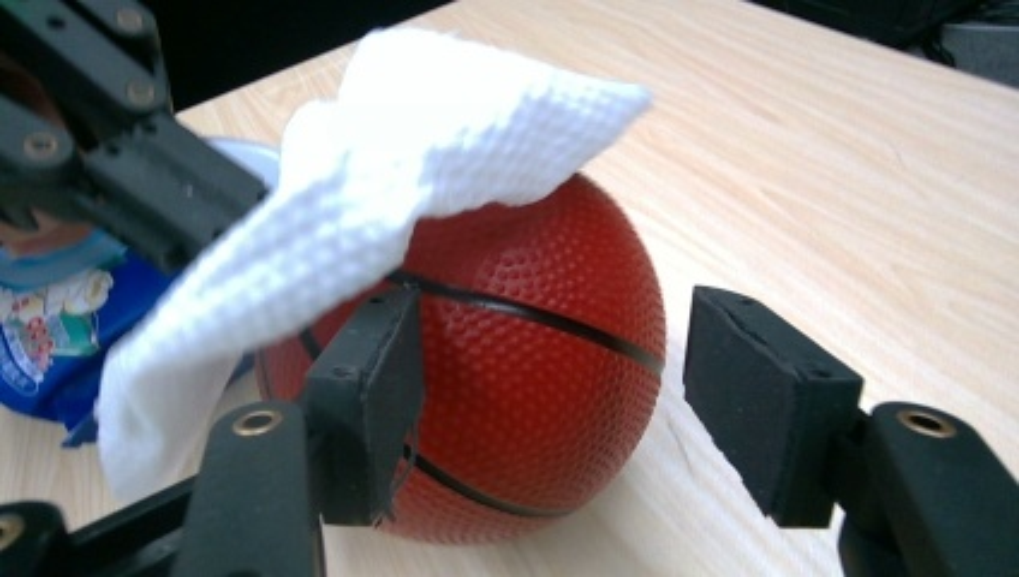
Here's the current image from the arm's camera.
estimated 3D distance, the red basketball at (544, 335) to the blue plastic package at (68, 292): 18.8 centimetres
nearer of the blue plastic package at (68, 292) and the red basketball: the red basketball
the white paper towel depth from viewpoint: 10.6 centimetres
